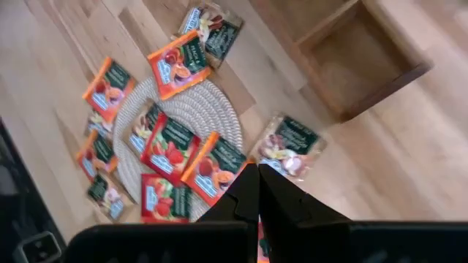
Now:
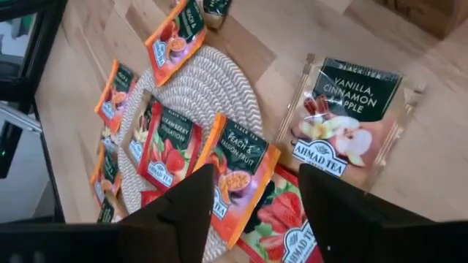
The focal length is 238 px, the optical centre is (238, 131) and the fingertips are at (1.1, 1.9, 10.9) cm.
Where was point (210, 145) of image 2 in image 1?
[206, 151]
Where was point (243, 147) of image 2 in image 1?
[230, 157]
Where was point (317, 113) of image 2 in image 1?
[276, 145]
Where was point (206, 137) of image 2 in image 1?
[202, 145]
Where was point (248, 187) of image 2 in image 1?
[231, 181]
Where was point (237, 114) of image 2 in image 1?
[226, 134]
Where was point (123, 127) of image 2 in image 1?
[120, 120]
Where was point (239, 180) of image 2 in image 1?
[226, 176]
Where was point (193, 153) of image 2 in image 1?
[191, 153]
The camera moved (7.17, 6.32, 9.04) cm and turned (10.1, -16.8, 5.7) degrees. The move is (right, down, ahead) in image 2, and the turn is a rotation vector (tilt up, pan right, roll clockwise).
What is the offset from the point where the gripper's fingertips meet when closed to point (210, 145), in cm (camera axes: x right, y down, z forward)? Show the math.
In image 1: (206, 151)
Lens distortion: small
With the camera's turn undone = (206, 151) rotated by (-10.1, 16.8, -5.7) degrees = (281, 194)
Parallax in x = 281 - 210 = 71 px
Pixels from centre = 281 - 238 = 43 px
Depth = (focal length · move right - pixels from centre · move ahead) / parallax = (238 · 7.17 - 43 · 9.04) / 71 = (1706.46 - 388.72) / 71 = 1317.74 / 71 = 18.6 cm
Right of the camera = (x - centre x) · depth / focal length = (210 - 238) · 18.6 / 238 = -2.2 cm
Down from the camera = (y - centre y) · depth / focal length = (145 - 131) · 18.6 / 238 = 1.1 cm
From the fingertips = (right, down, depth) - fingertips = (-2.2, 1.1, 18.6) - (1.1, 1.9, 10.9) = (-3.3, -0.8, 7.7) cm
Between the fingers? no
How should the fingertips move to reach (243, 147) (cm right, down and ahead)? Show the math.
In image 1: (230, 157)
Lens distortion: small
With the camera's turn undone = (230, 157) rotated by (-10.1, 16.8, -5.7) degrees = (307, 200)
Parallax in x = 307 - 243 = 64 px
Pixels from centre = 307 - 238 = 69 px
Depth = (focal length · move right - pixels from centre · move ahead) / parallax = (238 · 7.17 - 69 · 9.04) / 64 = (1706.46 - 623.76) / 64 = 1082.7 / 64 = 16.9 cm
Right of the camera = (x - centre x) · depth / focal length = (243 - 238) · 16.9 / 238 = 0.4 cm
Down from the camera = (y - centre y) · depth / focal length = (147 - 131) · 16.9 / 238 = 1.1 cm
From the fingertips = (right, down, depth) - fingertips = (0.4, 1.1, 16.9) - (1.1, 1.9, 10.9) = (-0.7, -0.8, 6.0) cm
Between the fingers? no
